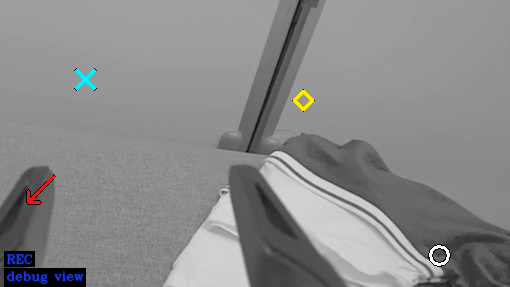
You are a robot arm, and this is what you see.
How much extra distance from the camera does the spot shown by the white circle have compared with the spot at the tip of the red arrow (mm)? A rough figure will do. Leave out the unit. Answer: 260
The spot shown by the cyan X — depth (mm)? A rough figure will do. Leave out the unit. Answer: 672
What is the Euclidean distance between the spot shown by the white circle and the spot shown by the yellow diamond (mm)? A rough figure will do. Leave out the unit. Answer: 478
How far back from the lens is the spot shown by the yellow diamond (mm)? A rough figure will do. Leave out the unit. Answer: 792
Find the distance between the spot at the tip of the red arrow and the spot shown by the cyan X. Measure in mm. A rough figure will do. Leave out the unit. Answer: 643
